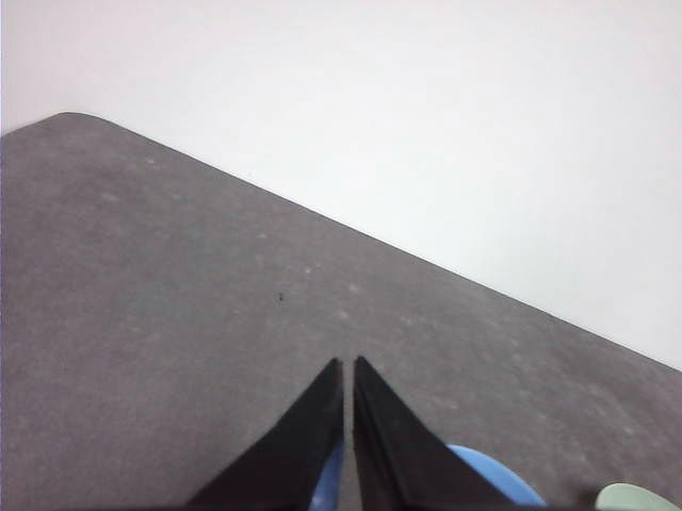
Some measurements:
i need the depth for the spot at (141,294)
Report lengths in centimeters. 42.3 centimeters
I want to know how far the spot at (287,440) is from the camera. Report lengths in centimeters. 8.3 centimeters
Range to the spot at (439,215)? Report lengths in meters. 0.785 meters
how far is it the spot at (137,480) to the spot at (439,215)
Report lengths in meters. 0.601 meters
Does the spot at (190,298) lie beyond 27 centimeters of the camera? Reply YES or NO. YES
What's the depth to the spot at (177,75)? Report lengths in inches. 26.1 inches
